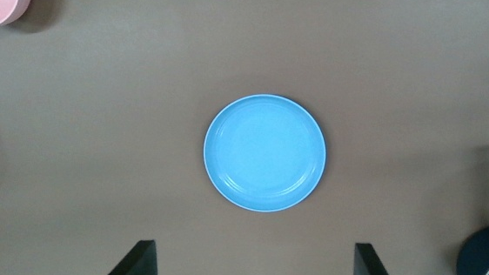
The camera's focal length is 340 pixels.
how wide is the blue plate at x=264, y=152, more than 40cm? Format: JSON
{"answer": false}

